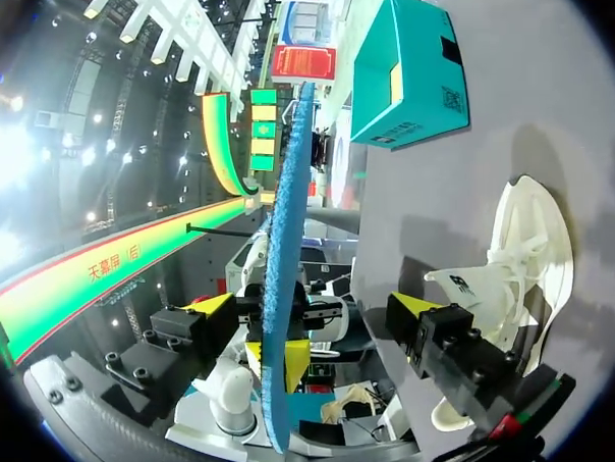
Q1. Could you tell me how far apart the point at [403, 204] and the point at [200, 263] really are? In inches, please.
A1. 323.4 in

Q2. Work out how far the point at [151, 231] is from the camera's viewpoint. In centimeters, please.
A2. 506.1 cm

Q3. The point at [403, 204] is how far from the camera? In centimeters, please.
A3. 53.6 cm

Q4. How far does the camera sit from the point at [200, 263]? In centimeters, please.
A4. 740.0 cm

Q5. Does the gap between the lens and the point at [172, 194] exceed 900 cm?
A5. no

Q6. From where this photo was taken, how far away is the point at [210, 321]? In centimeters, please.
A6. 8.3 cm

